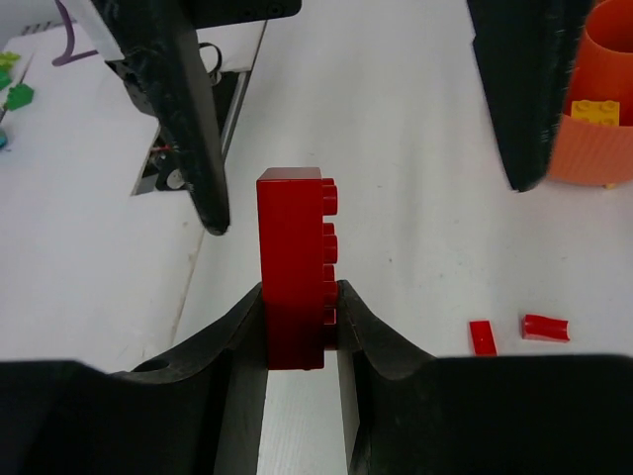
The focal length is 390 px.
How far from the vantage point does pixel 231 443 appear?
0.248ft

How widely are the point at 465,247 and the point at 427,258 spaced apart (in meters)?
0.035

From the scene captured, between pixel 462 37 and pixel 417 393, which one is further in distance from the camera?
pixel 462 37

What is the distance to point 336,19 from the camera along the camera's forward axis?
554 mm

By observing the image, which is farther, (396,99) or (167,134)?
(396,99)

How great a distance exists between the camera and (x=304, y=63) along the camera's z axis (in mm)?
532

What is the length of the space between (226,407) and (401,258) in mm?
316

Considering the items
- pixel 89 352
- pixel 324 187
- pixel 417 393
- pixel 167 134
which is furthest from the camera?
pixel 89 352

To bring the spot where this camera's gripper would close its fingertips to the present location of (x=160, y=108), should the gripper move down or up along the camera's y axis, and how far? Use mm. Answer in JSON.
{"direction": "up", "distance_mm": 51}

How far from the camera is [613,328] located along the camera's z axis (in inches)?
11.72

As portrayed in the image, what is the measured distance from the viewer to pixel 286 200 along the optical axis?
115 mm

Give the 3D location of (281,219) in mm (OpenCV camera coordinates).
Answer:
(-11, -6, 116)

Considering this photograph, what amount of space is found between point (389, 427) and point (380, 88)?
47.4 cm

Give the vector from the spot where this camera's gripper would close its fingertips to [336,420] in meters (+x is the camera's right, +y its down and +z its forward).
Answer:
(0.020, 0.131, 0.176)

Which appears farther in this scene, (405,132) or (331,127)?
(331,127)

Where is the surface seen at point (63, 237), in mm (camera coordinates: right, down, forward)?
(-337, -5, 512)

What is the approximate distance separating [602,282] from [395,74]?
31.8 centimetres

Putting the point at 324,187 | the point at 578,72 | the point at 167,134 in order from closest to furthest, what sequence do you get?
the point at 167,134 < the point at 324,187 < the point at 578,72

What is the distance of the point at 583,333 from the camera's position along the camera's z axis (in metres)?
0.302

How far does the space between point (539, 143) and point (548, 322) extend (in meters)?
0.247

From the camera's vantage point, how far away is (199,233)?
1.481 ft

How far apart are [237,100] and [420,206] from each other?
0.299 meters

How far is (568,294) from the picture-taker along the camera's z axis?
317 mm

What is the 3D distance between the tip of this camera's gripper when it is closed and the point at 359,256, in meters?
0.239

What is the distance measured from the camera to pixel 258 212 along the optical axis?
11.6cm

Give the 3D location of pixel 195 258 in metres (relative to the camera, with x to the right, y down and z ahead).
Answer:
(-0.138, 0.021, 0.438)

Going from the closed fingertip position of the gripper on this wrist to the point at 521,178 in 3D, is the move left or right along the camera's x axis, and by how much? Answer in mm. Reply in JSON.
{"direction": "right", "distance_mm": 64}
